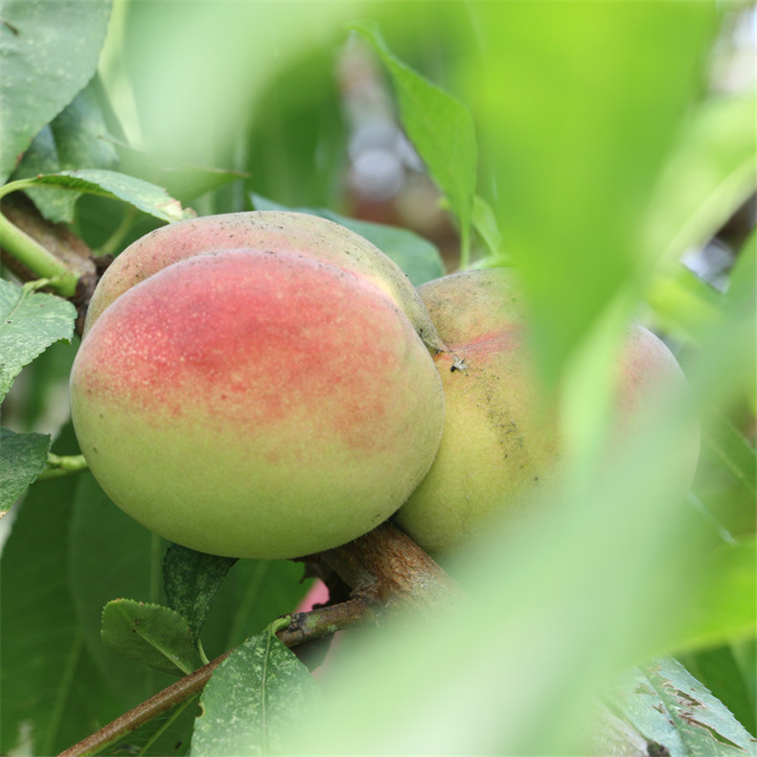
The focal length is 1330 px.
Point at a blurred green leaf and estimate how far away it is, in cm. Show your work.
Pixel: (435, 132)
Opposite edges: (374, 23), (466, 264)
Size in pixels = sqrt((466 - 374)^2 + (264 - 23)^2) = 258 px
True size: about 6.2 cm
Depth = focal length * true size / size in pixels = 1330 * 6.2 / 258 = 32.0 cm
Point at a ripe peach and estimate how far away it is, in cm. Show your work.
Pixel: (255, 400)
Opposite edges: (74, 365), (439, 437)
Size in pixels = sqrt((439 - 74)^2 + (437 - 365)^2) = 372 px
True size: about 6.3 cm
Depth = focal length * true size / size in pixels = 1330 * 6.3 / 372 = 22.5 cm
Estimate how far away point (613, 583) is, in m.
0.138
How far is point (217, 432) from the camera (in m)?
0.219
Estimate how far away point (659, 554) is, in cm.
13.8
